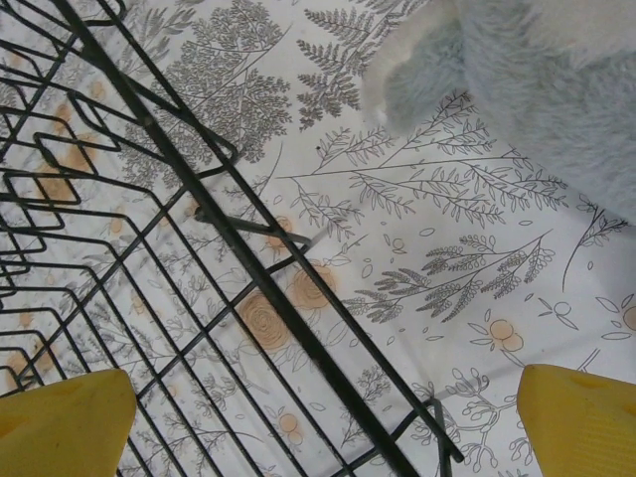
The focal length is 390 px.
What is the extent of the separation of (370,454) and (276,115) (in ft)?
0.681

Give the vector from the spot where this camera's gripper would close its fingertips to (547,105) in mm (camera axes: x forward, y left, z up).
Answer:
(22, -67, 75)

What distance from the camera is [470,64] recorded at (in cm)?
13.3

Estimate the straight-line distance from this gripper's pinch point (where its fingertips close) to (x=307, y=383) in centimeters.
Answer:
15.2

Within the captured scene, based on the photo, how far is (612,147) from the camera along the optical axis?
0.111 metres

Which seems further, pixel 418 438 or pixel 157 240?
pixel 157 240

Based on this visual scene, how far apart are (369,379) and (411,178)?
0.379 ft

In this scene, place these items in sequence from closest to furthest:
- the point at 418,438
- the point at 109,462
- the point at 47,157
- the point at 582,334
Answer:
1. the point at 109,462
2. the point at 582,334
3. the point at 418,438
4. the point at 47,157

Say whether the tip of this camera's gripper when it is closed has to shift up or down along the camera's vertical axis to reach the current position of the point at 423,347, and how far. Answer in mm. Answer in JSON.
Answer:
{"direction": "down", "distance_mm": 23}

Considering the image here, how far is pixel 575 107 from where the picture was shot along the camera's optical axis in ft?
0.362

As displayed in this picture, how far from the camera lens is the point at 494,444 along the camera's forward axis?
0.197m

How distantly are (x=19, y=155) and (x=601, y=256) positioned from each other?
0.431 meters

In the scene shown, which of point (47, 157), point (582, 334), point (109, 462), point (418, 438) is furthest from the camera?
point (47, 157)

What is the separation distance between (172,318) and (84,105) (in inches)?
7.18

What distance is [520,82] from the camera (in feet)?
0.382

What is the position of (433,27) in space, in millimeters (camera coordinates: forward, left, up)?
(147, -43, 81)

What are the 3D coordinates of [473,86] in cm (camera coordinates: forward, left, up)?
(13.9, -5.5, 5.5)

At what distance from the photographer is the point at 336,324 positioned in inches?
8.98

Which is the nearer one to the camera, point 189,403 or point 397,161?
point 397,161

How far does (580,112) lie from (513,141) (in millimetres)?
32

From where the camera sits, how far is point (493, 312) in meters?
0.196

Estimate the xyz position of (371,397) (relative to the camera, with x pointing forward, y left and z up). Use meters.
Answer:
(0.221, -0.029, -0.091)

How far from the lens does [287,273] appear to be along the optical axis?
9.43 inches

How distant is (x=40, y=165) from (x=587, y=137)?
1.251 feet

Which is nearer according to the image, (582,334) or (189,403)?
(582,334)

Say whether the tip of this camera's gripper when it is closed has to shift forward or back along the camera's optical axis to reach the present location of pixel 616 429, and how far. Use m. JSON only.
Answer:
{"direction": "back", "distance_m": 0.029}

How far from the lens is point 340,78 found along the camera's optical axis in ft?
0.733
